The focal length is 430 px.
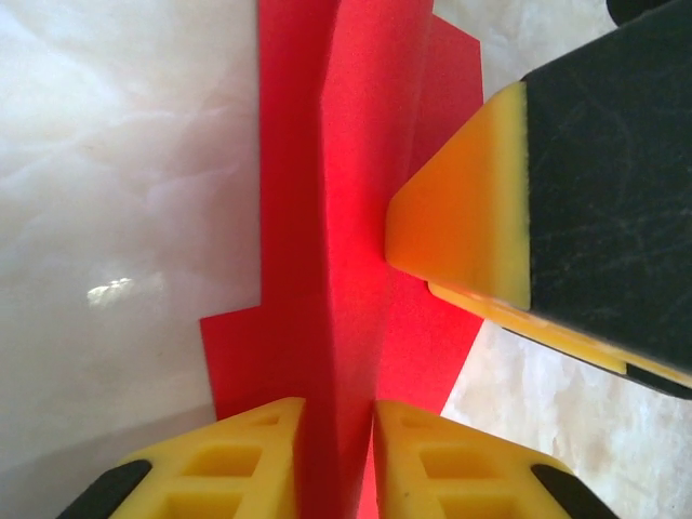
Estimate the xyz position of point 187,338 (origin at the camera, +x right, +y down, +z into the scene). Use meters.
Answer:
(-0.030, 0.015, 0.085)

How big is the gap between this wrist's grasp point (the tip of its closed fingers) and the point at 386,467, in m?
0.02

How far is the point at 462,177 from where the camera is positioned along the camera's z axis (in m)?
0.07

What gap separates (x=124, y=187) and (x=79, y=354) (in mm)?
31

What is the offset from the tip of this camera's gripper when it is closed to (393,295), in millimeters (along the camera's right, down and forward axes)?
(14, -25, 27)

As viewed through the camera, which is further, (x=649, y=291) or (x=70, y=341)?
(x=70, y=341)

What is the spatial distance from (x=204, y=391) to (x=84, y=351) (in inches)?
0.94

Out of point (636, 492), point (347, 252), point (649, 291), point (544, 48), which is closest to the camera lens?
point (649, 291)

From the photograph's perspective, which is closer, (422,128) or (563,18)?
(422,128)

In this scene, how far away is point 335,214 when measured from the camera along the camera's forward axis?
90 mm

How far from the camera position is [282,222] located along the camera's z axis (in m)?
0.09

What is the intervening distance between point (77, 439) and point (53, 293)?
2.6cm

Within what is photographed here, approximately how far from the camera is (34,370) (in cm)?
7.0

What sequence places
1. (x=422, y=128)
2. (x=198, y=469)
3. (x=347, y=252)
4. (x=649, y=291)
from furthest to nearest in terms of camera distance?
(x=422, y=128) > (x=347, y=252) > (x=198, y=469) > (x=649, y=291)

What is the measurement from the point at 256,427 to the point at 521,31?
189mm

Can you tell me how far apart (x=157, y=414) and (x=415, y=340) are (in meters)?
0.07

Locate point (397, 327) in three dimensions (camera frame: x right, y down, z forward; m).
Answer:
(0.017, 0.018, 0.122)

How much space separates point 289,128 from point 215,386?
5.8cm

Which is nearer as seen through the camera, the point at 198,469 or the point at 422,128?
the point at 198,469

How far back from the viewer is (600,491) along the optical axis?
199 mm

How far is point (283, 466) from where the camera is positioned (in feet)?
0.21

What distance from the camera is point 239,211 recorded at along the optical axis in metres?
0.09

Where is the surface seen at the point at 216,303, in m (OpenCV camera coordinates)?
(-0.026, 0.008, 0.090)

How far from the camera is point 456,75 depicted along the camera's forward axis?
149 mm

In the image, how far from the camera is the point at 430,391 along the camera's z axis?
129 millimetres

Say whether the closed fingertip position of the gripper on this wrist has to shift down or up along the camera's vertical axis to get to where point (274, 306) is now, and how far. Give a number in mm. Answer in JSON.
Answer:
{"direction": "up", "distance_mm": 25}

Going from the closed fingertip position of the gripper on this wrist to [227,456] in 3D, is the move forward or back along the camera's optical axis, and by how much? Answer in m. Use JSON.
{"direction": "back", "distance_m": 0.023}
